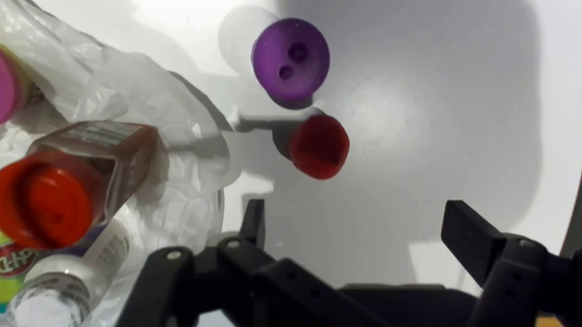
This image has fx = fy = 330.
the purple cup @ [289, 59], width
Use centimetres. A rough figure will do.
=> 4 cm.
